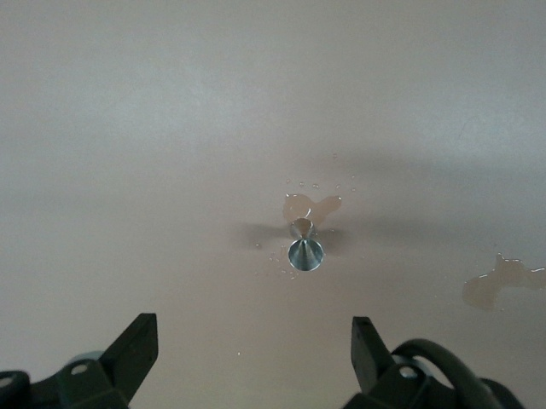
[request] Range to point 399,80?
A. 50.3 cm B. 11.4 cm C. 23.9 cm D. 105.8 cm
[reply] A. 50.3 cm
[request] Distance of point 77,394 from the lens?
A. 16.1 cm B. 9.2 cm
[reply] B. 9.2 cm
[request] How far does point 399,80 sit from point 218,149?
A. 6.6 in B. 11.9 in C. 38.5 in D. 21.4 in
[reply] B. 11.9 in
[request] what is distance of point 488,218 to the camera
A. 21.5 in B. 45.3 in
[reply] A. 21.5 in
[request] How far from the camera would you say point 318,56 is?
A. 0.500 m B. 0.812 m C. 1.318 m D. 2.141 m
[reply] A. 0.500 m
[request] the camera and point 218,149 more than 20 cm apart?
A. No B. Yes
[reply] B. Yes
